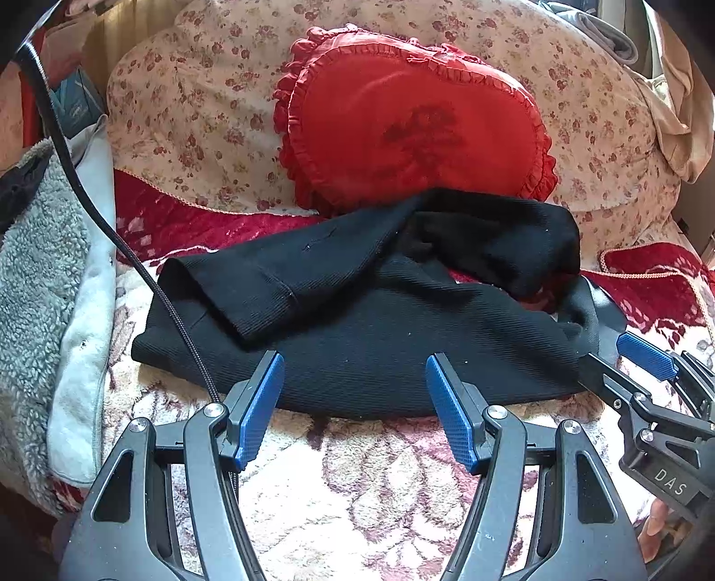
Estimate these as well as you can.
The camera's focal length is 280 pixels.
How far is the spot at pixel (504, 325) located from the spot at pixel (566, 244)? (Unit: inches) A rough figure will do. 5 inches
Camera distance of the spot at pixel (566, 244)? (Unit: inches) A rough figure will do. 9 inches
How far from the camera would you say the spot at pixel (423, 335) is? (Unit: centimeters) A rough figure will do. 21 centimeters
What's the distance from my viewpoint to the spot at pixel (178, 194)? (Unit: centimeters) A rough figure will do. 37 centimeters
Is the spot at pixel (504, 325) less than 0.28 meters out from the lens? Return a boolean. true
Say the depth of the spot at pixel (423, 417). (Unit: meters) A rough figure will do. 0.18 meters
